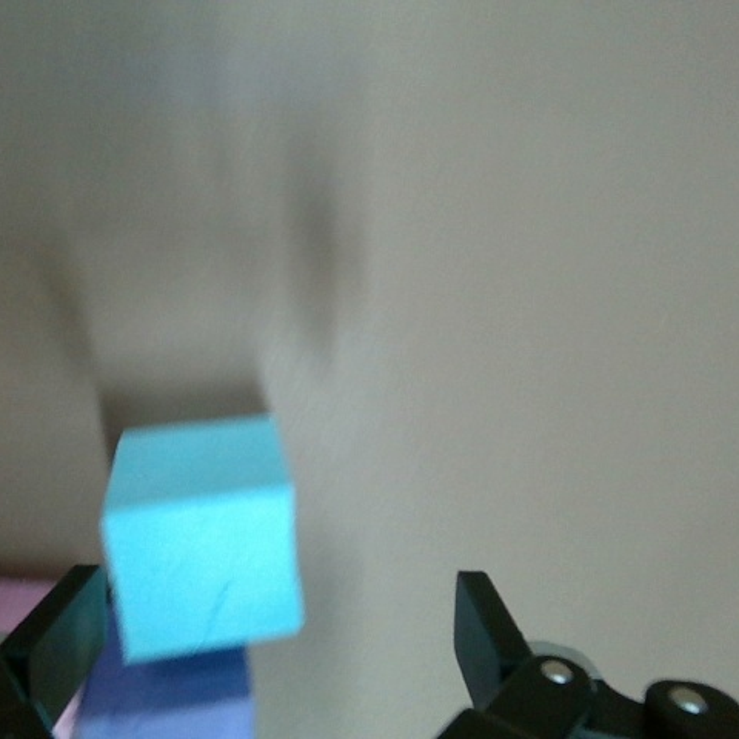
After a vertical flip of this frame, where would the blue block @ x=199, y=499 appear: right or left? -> left
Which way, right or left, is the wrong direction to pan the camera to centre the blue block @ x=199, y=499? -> right
